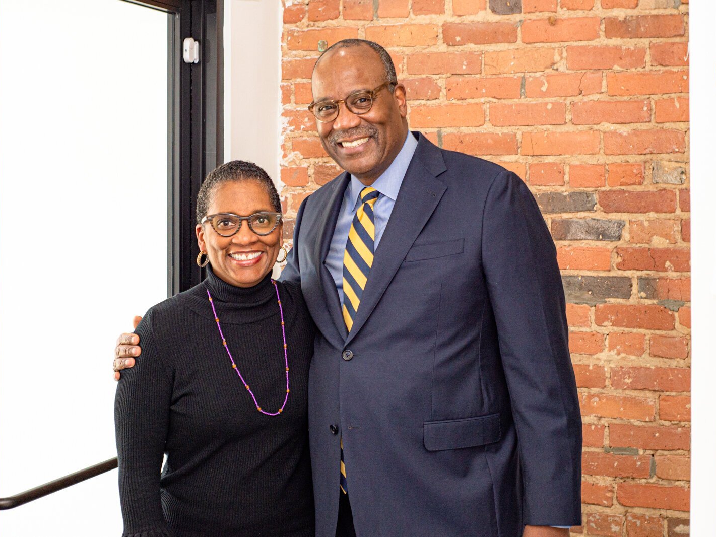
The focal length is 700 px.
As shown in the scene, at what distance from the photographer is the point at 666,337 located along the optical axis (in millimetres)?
2288

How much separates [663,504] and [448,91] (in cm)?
157

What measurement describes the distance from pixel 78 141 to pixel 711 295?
173 cm

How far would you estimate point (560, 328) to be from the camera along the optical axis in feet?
4.97

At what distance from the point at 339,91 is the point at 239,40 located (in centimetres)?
91

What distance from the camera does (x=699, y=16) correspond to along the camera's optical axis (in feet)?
3.32

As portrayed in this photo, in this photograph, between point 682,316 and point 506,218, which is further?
point 682,316

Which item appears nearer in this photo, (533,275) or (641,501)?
(533,275)

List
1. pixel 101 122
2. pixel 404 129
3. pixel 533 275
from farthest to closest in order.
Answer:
pixel 101 122 > pixel 404 129 > pixel 533 275

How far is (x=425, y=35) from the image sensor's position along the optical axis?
2472 mm

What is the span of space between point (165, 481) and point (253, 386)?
277mm

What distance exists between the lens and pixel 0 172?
174 centimetres

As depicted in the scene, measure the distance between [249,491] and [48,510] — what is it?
0.83 metres

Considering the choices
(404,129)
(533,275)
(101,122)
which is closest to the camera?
(533,275)

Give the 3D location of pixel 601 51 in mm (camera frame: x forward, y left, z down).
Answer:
(2306, -802, -715)

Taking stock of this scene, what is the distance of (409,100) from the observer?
8.18ft

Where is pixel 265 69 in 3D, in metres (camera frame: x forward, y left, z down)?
(2.57, 0.34, -0.72)

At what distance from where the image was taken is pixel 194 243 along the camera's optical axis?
2438mm

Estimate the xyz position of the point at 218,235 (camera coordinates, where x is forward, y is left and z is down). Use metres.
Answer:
(1.57, 0.31, -0.07)

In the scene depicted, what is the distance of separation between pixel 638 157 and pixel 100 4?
1747 mm

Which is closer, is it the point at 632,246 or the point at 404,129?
the point at 404,129

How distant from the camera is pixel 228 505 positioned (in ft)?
4.83

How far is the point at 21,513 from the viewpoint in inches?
73.3
